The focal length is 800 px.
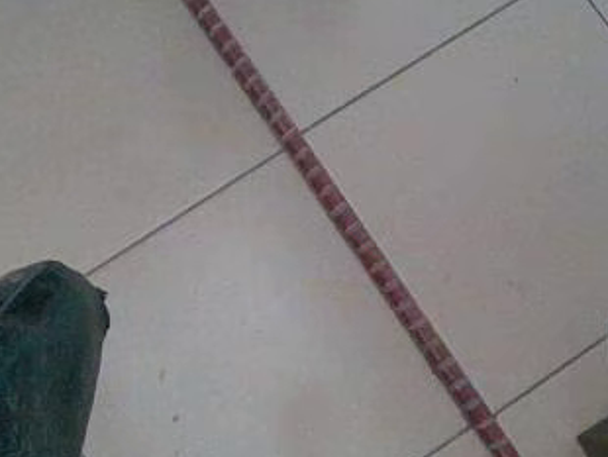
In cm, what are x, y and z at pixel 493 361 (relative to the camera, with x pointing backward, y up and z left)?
(-72.1, -12.4, -17.5)

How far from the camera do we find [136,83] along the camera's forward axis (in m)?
0.786

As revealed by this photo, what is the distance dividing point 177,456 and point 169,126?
31.6 centimetres

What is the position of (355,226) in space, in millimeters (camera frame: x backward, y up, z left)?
(-752, 2, -50)

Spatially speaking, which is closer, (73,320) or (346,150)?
(73,320)

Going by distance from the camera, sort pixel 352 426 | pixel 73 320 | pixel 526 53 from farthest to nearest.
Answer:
pixel 526 53 > pixel 352 426 > pixel 73 320

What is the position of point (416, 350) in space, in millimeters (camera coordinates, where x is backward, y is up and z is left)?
(-725, -113, -105)

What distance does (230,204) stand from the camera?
757 millimetres

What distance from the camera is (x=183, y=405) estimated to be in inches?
28.06

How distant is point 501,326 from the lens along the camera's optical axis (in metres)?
0.729

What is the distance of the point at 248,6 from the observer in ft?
2.641

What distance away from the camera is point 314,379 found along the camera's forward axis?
2.356ft

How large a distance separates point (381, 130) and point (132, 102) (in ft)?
0.813

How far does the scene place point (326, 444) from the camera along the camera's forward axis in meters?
0.704

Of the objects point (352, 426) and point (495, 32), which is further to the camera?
point (495, 32)

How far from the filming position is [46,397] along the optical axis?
77mm

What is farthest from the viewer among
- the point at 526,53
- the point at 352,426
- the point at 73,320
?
the point at 526,53

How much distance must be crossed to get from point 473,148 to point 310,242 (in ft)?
0.607

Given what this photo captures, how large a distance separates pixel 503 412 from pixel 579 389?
0.075 metres

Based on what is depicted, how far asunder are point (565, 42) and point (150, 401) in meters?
0.539

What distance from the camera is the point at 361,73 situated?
789 mm
